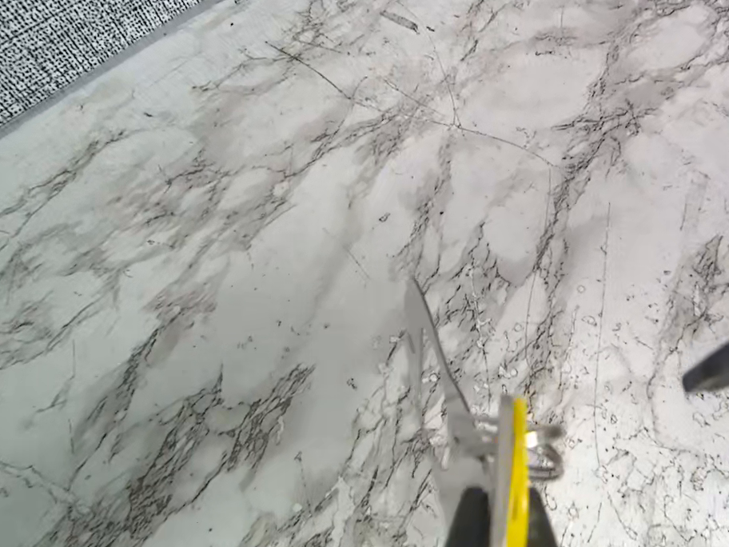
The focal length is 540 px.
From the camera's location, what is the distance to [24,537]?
14.25 inches

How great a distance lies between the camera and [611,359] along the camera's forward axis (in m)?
0.336

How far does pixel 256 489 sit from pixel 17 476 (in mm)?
137

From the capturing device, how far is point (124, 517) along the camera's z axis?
35.6cm

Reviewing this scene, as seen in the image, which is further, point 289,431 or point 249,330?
point 249,330

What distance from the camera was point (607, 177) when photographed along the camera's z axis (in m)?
0.392

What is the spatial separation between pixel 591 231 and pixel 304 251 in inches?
8.35

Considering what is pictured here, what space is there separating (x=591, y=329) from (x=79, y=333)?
0.339m

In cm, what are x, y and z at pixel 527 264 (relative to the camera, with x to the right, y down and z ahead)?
(11.8, -0.5, 37.4)

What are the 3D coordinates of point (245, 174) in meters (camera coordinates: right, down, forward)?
(-0.087, -0.073, 0.446)

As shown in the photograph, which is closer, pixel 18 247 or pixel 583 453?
pixel 583 453

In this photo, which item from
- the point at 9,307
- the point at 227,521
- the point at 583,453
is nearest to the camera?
the point at 583,453

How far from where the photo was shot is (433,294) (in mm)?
378

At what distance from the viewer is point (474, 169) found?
0.415m

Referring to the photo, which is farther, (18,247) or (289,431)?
(18,247)

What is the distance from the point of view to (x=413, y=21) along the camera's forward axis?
0.495m

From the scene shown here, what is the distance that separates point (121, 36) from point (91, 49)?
2.7 cm

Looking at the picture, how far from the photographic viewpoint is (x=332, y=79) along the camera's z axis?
476mm

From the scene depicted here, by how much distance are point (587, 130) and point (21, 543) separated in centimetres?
44.1

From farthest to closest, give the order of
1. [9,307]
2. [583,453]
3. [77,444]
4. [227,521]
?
[9,307]
[77,444]
[227,521]
[583,453]

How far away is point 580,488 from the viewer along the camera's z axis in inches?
12.23

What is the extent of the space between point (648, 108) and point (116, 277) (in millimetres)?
429

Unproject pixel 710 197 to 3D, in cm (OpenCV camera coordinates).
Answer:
(27.0, -5.4, 37.0)
